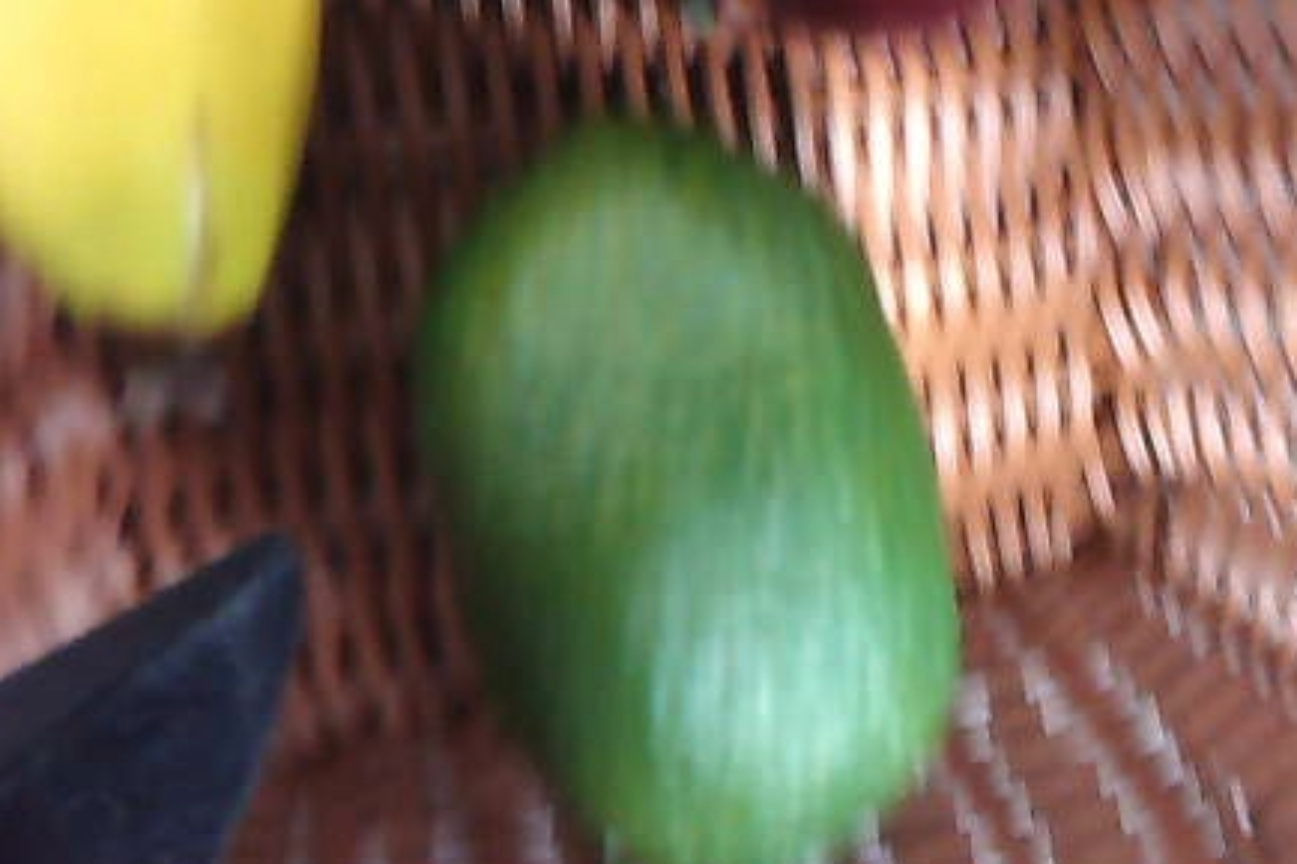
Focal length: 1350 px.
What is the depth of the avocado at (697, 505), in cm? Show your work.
Actual size ≈ 4.9 cm
Edge pixels: (458, 573), (927, 441)
Size in pixels = √((927 - 458)² + (573 - 441)²) = 487 px
Depth = focal length · actual size / size in pixels = 1350 · 4.9 / 487 = 13.6 cm
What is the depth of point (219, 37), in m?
0.12
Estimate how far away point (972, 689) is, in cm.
18.2
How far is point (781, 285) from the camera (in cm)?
13.2
